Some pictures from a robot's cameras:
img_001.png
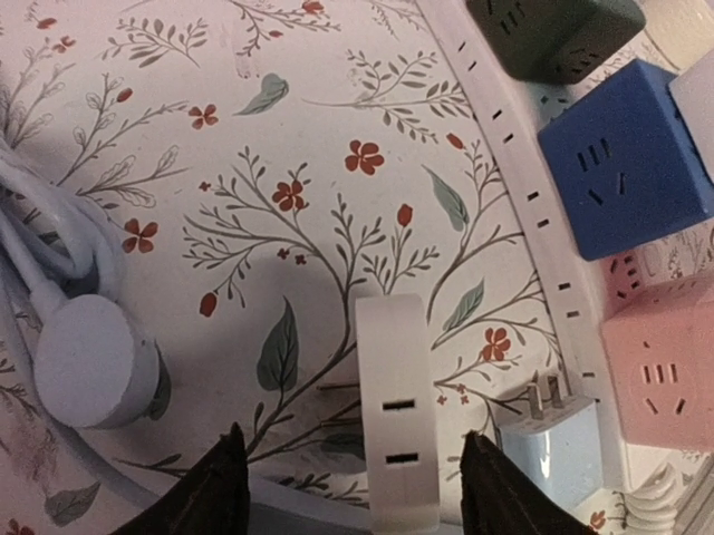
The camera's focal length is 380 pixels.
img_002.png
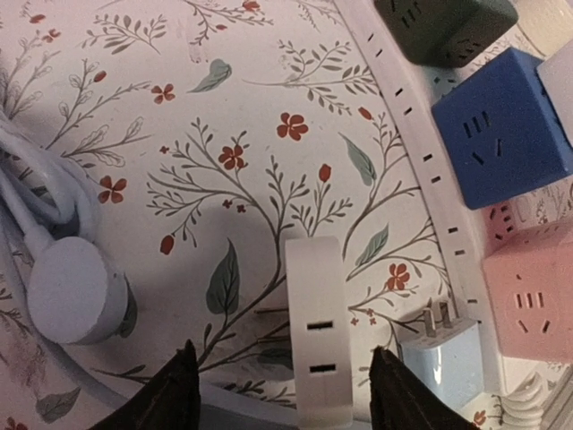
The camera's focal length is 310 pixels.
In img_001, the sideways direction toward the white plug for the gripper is left.
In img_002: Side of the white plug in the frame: left.
